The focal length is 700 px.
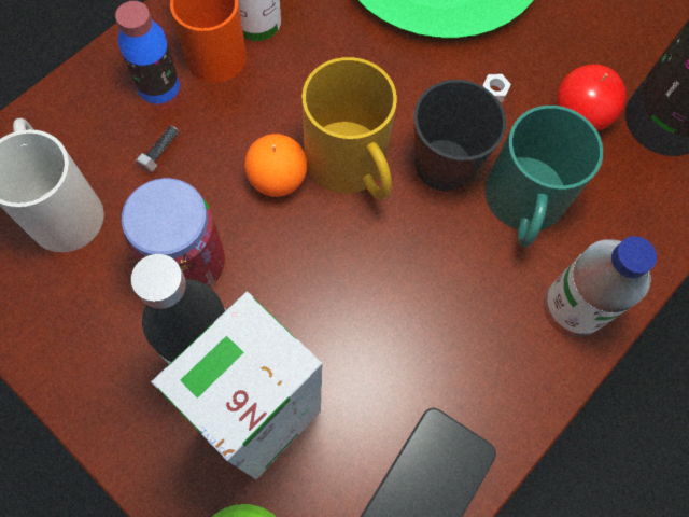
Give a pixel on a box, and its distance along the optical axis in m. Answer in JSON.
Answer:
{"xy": [245, 386], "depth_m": 0.428}

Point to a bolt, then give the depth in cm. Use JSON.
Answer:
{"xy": [156, 150], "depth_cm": 70.3}

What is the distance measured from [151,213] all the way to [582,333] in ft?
1.310

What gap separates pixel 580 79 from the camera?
69.8 cm

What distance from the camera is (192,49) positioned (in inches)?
27.57

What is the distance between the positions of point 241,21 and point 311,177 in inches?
7.22

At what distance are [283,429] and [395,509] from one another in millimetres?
151

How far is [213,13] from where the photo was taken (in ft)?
2.420

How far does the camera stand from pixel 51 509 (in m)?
1.226

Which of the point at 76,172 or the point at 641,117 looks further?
the point at 641,117

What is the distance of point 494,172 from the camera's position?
2.216 ft

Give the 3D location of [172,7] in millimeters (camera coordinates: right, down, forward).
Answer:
(-165, -242, 677)

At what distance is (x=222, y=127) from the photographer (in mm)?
730

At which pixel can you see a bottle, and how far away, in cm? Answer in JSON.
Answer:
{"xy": [146, 53], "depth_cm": 66.2}

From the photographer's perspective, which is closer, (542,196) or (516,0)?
(542,196)

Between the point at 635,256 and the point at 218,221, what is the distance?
382 mm

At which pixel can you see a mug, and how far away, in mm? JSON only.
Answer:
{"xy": [34, 178], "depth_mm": 664}

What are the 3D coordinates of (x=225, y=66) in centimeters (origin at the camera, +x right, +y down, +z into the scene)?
(-12.3, -19.8, 72.7)

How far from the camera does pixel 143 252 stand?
566mm

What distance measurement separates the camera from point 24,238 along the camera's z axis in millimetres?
680

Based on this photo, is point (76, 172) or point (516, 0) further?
point (516, 0)
